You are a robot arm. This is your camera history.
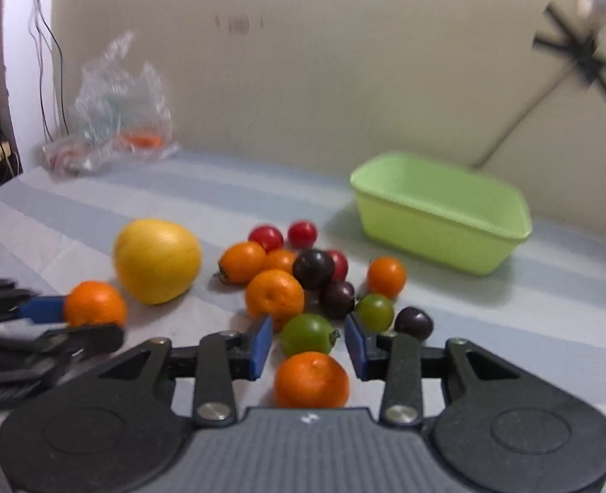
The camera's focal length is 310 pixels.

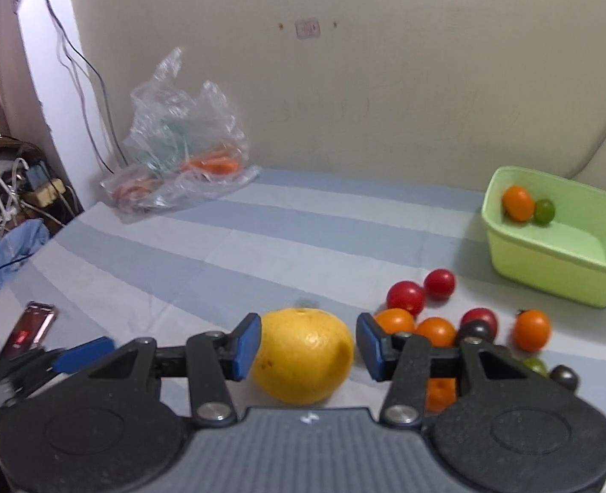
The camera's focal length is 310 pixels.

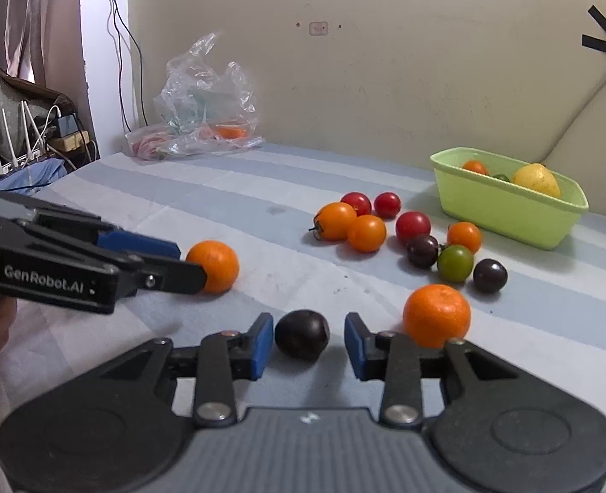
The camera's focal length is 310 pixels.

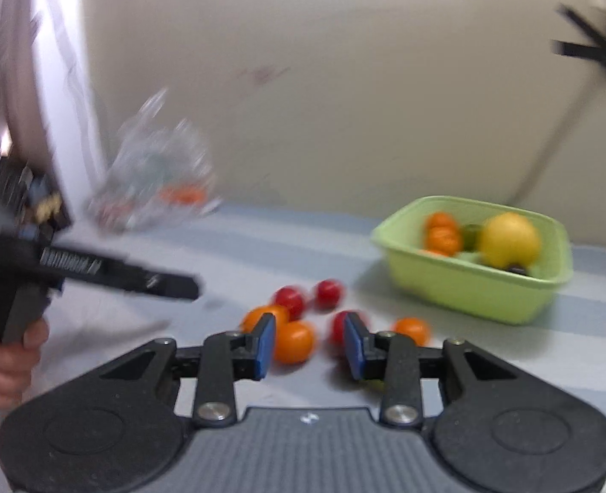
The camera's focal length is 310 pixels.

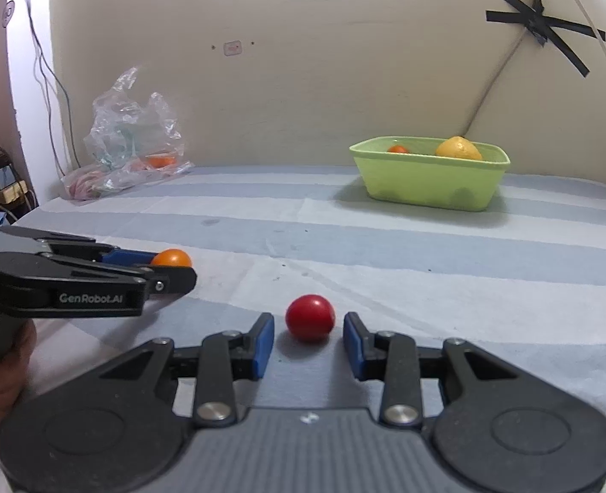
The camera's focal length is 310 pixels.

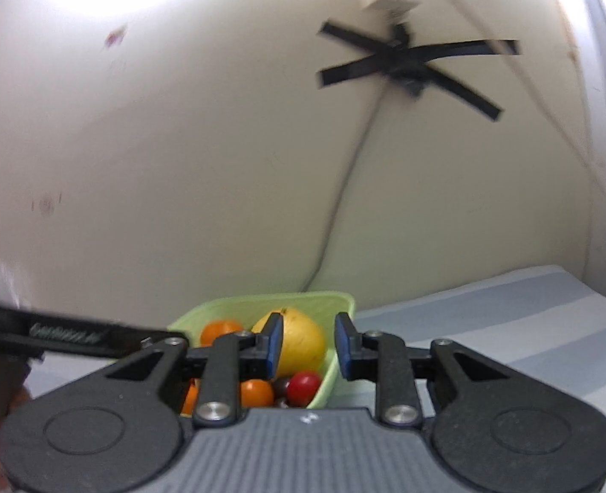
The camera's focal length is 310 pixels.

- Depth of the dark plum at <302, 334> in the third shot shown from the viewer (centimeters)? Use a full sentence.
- The camera is separated from the dark plum at <302, 334> in the third shot shown by 14 cm.
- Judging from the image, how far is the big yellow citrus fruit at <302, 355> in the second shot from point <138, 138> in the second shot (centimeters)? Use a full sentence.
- The segment joining the big yellow citrus fruit at <302, 355> in the second shot and point <138, 138> in the second shot has a length of 45 cm.
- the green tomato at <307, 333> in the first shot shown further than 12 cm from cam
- yes
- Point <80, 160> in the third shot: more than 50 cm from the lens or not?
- yes
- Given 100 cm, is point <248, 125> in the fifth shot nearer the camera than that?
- yes
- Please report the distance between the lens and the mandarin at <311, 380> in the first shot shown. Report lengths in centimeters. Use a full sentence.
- The mandarin at <311, 380> in the first shot shown is at a depth of 14 cm.
